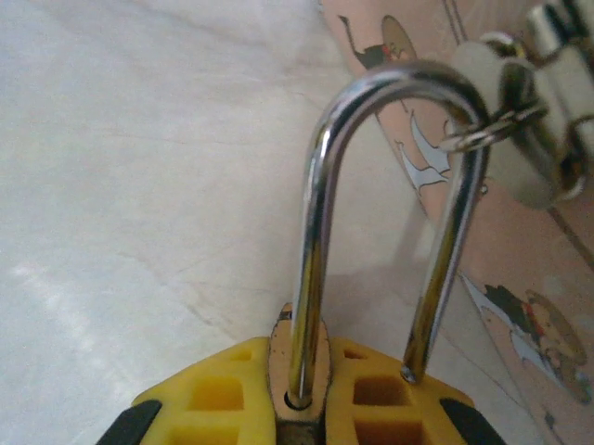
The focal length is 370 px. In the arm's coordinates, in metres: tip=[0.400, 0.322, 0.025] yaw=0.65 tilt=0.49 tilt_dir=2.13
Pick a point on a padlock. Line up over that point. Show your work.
Padlock: pixel (295, 387)
Spot straight below the gripper: (297, 351)
Error right in the picture ≈ -0.002 m
Error up in the picture ≈ 0.004 m
Picture right, in the arm's axes = (cos(yaw), sin(yaw)) = (cos(0.65), sin(0.65)) = (0.796, 0.605)
Picture up, in the arm's axes = (-sin(yaw), cos(yaw)) = (-0.605, 0.796)
Move = error right × picture right + error up × picture up = -0.002 × (0.796, 0.605) + 0.004 × (-0.605, 0.796) = (-0.004, 0.002) m
Target = tip + move = (0.400, 0.322) + (-0.004, 0.002) = (0.396, 0.324) m
Distance to move = √((-0.004)² + 0.002²) = 0.004 m
Lined up before moving (within 0.02 m)? 0.004 < 0.02, so yes
